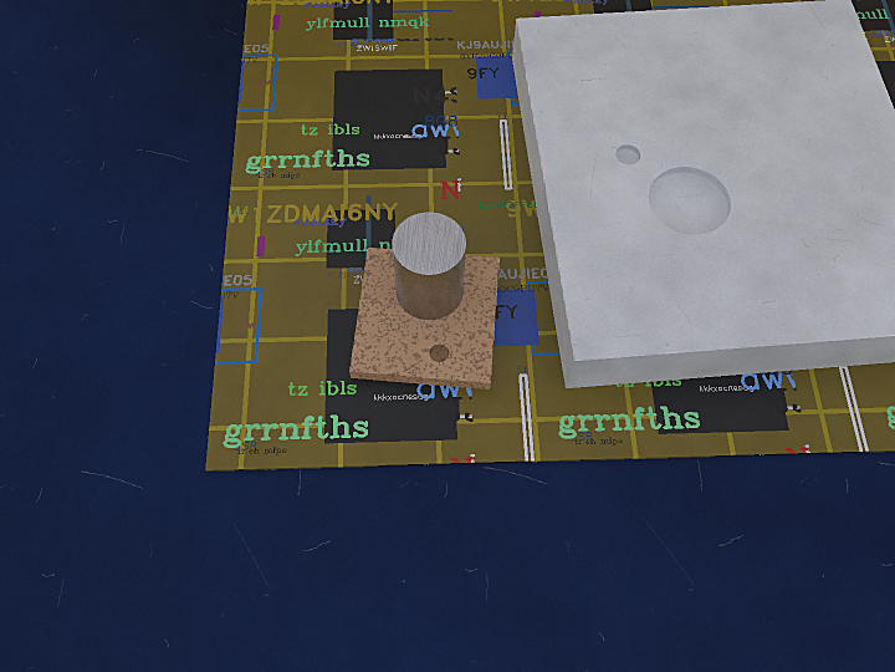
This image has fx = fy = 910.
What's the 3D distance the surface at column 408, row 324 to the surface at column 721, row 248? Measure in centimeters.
16.1 centimetres
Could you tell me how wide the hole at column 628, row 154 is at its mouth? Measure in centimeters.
1.3 centimetres
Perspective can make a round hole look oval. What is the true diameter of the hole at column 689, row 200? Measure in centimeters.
4.2 centimetres
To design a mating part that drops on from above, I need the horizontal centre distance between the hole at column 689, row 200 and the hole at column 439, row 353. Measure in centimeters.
14.9 centimetres
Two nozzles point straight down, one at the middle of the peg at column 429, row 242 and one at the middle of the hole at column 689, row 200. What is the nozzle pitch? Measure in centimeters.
13.9 centimetres
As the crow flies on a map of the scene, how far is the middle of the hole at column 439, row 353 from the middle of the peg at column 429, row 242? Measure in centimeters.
3.6 centimetres
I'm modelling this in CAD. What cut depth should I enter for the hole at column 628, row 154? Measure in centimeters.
0.4 centimetres
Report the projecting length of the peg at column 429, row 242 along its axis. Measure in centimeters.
4.5 centimetres
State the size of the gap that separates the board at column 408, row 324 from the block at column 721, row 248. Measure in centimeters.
2.5 centimetres
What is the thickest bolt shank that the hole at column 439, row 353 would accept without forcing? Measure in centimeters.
1.0 centimetres
